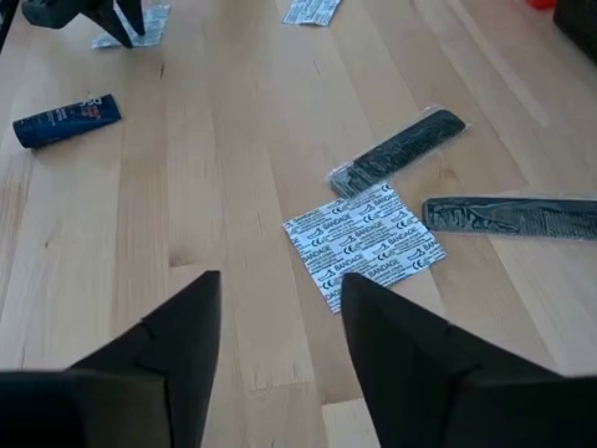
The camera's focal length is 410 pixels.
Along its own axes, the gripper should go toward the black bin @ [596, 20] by 277 millimetres to the right and 94 millimetres up.
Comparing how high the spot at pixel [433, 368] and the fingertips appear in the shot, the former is lower.
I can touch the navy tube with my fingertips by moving 196 millimetres to the left, 6 millimetres up and 324 millimetres forward.
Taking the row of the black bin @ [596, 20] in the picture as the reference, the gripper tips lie below it.
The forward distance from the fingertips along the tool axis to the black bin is 274 millimetres.
